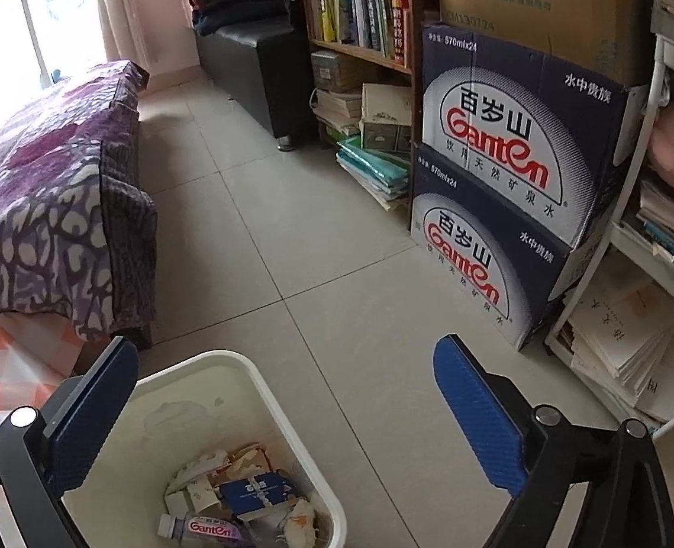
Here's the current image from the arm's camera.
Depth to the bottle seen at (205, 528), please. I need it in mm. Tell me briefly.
Maybe 324 mm.
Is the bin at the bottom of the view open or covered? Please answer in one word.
Open
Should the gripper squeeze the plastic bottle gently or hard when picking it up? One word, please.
Gently
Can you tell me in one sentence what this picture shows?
A two-fingered gripper with blue pads is held over a pale bin with rubbish in it, in a tiled room with a bed, a bookshelf and stacked cardboard boxes of bottled water.
